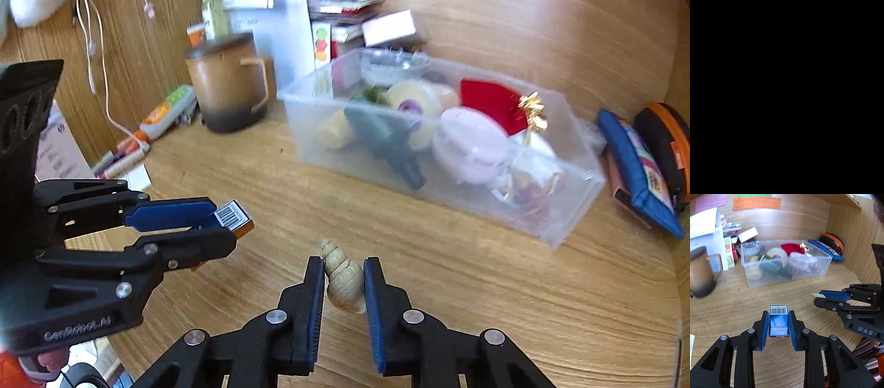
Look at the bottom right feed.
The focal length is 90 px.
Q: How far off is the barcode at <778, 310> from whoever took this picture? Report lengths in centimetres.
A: 12.7 centimetres
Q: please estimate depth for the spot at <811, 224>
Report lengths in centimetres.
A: 40.4 centimetres
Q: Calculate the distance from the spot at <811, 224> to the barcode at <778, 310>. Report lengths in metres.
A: 0.511 metres
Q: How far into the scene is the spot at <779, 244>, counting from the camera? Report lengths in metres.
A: 0.312 metres
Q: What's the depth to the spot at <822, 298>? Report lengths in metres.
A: 0.141 metres
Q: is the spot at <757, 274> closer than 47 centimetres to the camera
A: yep
